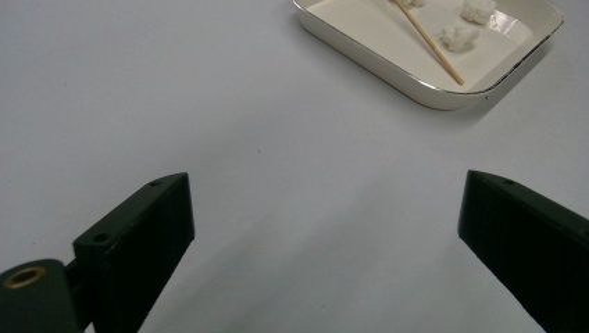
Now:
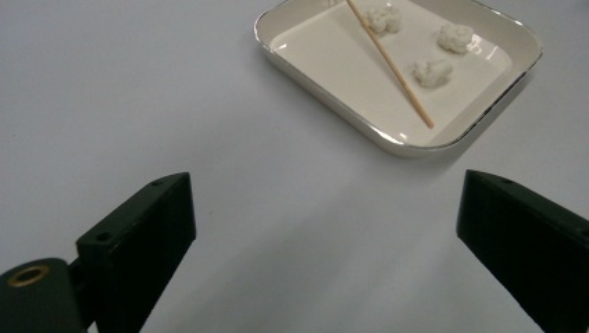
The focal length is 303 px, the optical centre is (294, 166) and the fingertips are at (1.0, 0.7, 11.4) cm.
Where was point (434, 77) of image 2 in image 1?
[461, 41]
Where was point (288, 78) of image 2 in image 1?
[322, 42]
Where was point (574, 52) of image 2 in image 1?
out of view
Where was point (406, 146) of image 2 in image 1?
[442, 91]
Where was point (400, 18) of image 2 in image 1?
out of view
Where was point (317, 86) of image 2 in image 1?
[356, 42]
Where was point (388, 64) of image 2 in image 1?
[418, 31]
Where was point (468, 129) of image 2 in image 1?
[500, 80]
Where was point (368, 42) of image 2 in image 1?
[398, 13]
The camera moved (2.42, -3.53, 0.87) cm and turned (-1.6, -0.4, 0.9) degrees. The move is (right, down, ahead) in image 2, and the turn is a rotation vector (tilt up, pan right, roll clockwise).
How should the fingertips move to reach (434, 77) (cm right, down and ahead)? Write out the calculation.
In image 1: (461, 41)
Lens distortion: small
Without the rotation = (461, 41) rotated by (1.6, 0.4, -0.9) degrees = (464, 28)
Parallax in y = 28 − 77 = -49 px
Pixels from centre = 28 − 166 = -138 px
Depth = (focal length × move down − pixels from centre × move ahead) / parallax = (303 × (-3.53) − (-138) × 0.87) / (-49) = (-1069.59 − (-120.06)) / (-49) = -949.53 / (-49) = 19.4 cm
Right of the camera = (x − centre x) × depth / focal length = (434 − 294) × 19.4 / 303 = 9.0 cm
Down from the camera = (y − centre y) × depth / focal length = (77 − 166) × 19.4 / 303 = -5.7 cm
From the fingertips = (right, down, depth) − fingertips = (9.0, -5.7, 19.4) − (1.0, 0.7, 11.4) = (8.0, -6.4, 8.0) cm
Would closing now pinch that exact spot? no
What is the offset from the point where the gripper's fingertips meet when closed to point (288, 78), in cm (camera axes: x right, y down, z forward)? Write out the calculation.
In image 1: (322, 42)
Lens distortion: small
Without the rotation = (322, 42) rotated by (1.6, 0.4, -0.9) degrees = (322, 31)
Parallax in y = 31 − 78 = -47 px
Pixels from centre = 31 − 166 = -135 px
Depth = (focal length × move down − pixels from centre × move ahead) / parallax = (303 × (-3.53) − (-135) × 0.87) / (-47) = (-1069.59 − (-117.45)) / (-47) = -952.14 / (-47) = 20.3 cm
Right of the camera = (x − centre x) × depth / focal length = (288 − 294) × 20.3 / 303 = -0.4 cm
Down from the camera = (y − centre y) × depth / focal length = (78 − 166) × 20.3 / 303 = -5.9 cm
From the fingertips = (right, down, depth) − fingertips = (-0.4, -5.9, 20.3) − (1.0, 0.7, 11.4) = (-1.4, -6.6, 8.9) cm
Would closing now pinch that exact spot? no
